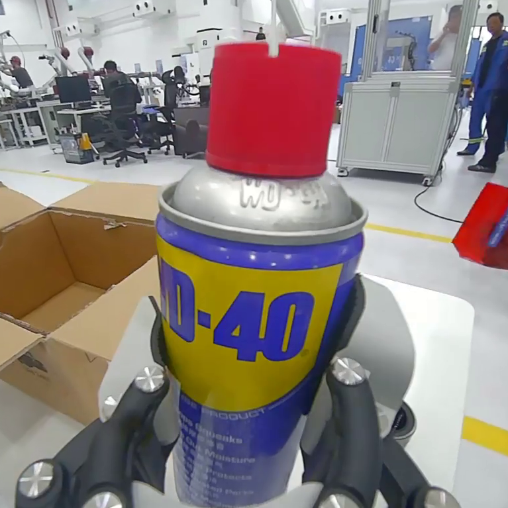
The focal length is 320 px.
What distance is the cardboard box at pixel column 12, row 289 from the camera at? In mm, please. 528
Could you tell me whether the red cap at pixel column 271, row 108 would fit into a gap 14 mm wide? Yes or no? No
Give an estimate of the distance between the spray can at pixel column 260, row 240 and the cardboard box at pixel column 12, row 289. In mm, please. 587
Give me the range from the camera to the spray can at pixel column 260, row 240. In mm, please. 75
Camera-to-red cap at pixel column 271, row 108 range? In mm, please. 71
